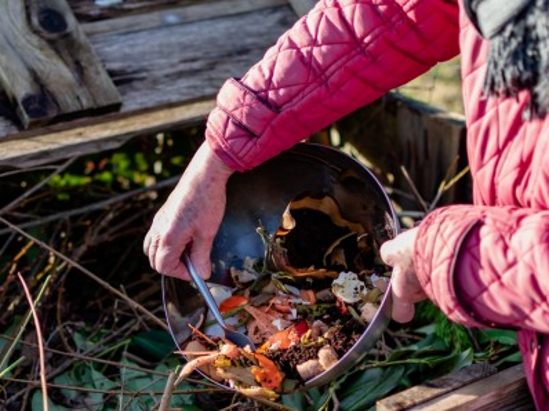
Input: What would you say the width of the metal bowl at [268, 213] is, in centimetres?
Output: 23 cm
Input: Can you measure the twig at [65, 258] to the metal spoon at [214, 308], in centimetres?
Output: 24 cm
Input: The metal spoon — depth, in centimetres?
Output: 153 cm
